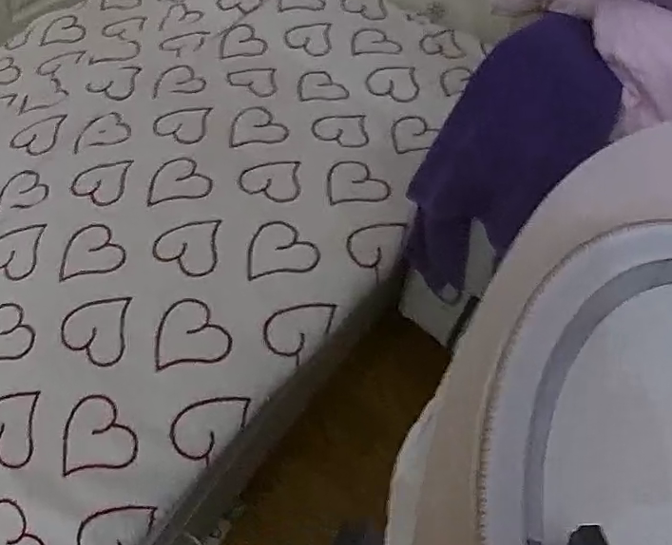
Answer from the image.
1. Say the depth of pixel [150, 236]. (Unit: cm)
67.3 cm.
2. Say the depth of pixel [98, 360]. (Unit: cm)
57.8 cm.
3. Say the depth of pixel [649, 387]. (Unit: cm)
13.1 cm.
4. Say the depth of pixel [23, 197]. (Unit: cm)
68.8 cm.
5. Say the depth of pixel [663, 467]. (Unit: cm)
12.2 cm.
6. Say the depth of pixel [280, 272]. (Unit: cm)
66.6 cm.
